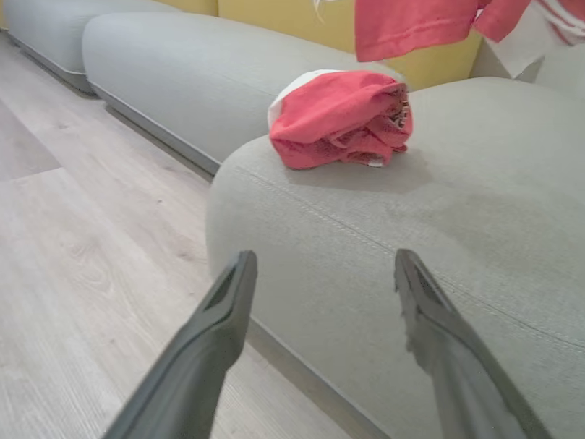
How long is the red clothing, as best you can tell?
=> Approximately 0.178 m
Test: the red clothing width greater than 0.06 m? True or false?
=> True
Straight-line distance, the grey-green seat to the red clothing?
=> Approximately 0.223 m
From where this photo was taken, how far away is the grey-green seat?
=> Approximately 0.407 m
